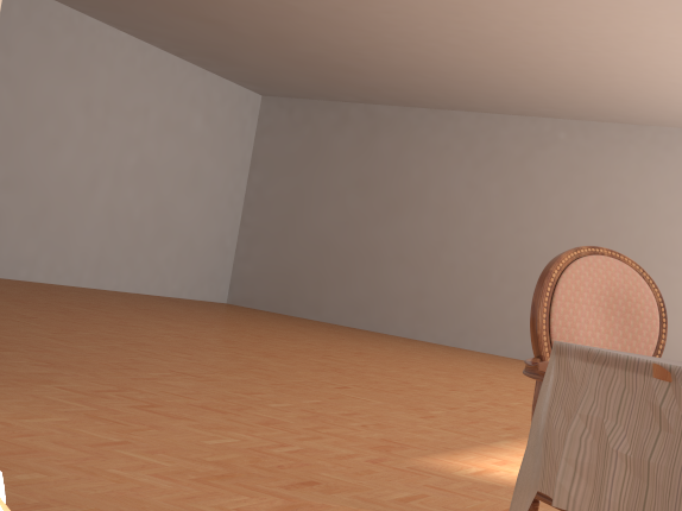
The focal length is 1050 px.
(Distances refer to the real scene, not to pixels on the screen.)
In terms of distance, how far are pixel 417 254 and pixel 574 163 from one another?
10.0ft

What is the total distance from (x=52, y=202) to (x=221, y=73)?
4404 millimetres

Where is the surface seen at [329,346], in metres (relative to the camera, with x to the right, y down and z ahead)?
(-0.13, 1.04, 12.02)

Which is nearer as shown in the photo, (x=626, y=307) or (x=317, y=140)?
(x=626, y=307)

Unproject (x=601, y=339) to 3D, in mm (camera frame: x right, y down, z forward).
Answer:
(669, 216, 2725)

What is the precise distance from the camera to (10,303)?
395 inches

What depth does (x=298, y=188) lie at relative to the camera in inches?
767

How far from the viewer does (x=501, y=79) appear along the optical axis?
1521 centimetres

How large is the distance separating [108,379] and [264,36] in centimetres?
1007

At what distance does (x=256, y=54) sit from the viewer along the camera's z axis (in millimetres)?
16297

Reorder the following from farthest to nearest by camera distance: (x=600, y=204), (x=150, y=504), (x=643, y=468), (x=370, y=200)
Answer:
(x=370, y=200), (x=600, y=204), (x=150, y=504), (x=643, y=468)

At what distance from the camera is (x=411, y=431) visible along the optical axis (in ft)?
18.6

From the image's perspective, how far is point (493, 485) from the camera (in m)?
4.39

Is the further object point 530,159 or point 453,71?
point 530,159

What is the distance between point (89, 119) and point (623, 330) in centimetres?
1406

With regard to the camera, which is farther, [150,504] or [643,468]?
[150,504]

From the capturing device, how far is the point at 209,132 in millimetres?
18698

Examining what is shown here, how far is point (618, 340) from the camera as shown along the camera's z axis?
2.74 m

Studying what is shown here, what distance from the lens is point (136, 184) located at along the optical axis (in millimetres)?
17046

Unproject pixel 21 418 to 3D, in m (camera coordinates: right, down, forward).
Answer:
(-1.23, 0.63, 4.01)

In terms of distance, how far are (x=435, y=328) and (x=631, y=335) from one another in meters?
15.4

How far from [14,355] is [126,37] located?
11215 millimetres

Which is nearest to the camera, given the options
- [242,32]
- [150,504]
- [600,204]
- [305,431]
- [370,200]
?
[150,504]
